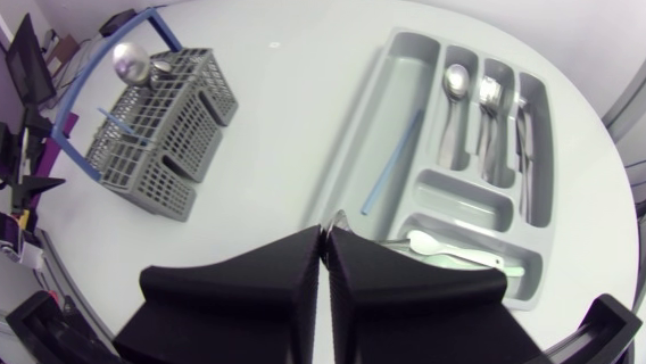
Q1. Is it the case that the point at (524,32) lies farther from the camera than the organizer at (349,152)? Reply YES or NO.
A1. YES

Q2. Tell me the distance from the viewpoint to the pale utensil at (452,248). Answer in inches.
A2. approximately 10.4 in

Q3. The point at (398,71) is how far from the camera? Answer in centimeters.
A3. approximately 38.8 cm

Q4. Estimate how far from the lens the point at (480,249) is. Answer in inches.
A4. approximately 10.0 in

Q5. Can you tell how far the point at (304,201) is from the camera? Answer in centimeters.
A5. approximately 31.6 cm

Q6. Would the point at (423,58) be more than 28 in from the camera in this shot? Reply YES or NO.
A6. NO

